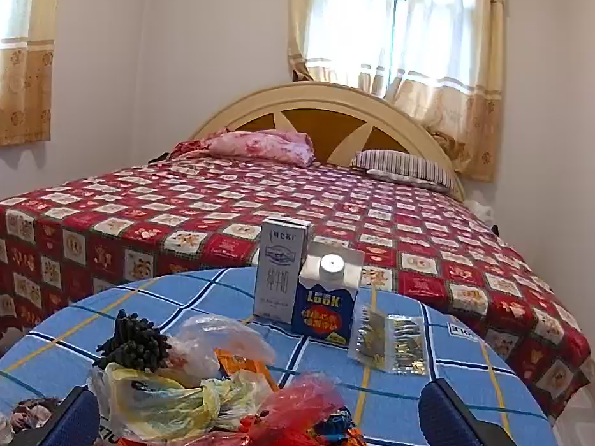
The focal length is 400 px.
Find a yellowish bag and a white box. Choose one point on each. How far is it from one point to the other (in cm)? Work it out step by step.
Yellowish bag: pixel (159, 400), depth: about 26.9 cm
White box: pixel (283, 266), depth: about 49.2 cm
Difference across the image: about 14.6 cm
Depth difference = 49.2 - 26.9 = 22.3 cm
Distance = sqrt(difference across the image^2 + depth difference^2) = sqrt(14.6^2 + 22.3^2) = 26.7 cm
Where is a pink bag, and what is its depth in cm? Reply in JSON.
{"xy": [299, 400], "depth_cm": 22.4}
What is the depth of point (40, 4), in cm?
160.7
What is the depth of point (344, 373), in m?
0.414
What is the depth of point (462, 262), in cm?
81.6
